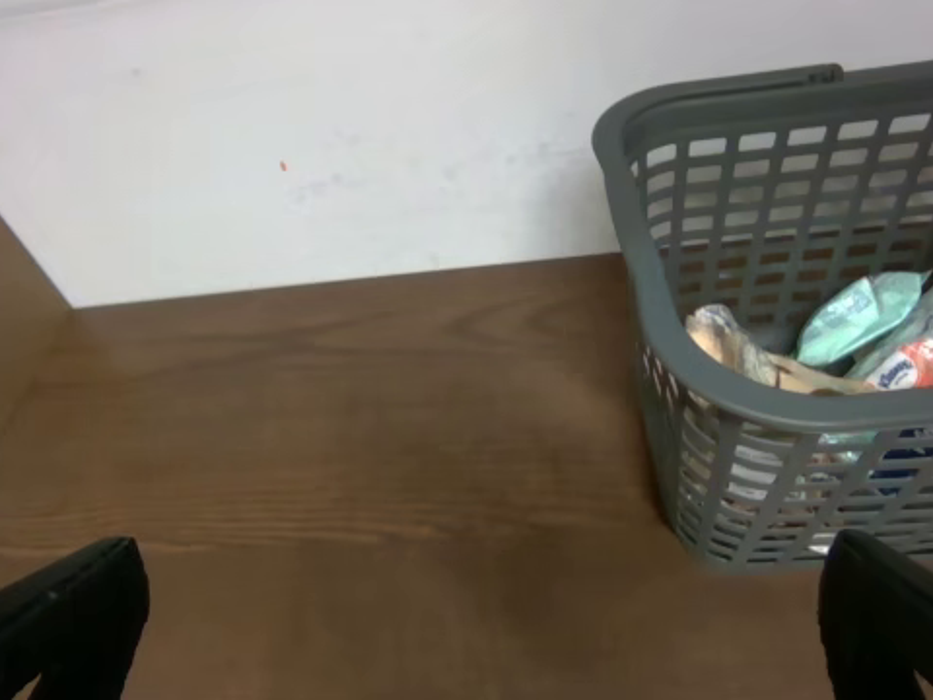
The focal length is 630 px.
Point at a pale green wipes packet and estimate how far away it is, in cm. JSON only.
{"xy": [863, 312], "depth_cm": 51.2}
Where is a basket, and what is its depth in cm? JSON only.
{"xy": [786, 174], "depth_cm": 48.1}
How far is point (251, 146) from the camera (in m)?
0.655
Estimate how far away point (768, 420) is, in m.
0.268
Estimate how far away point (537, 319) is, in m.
0.703
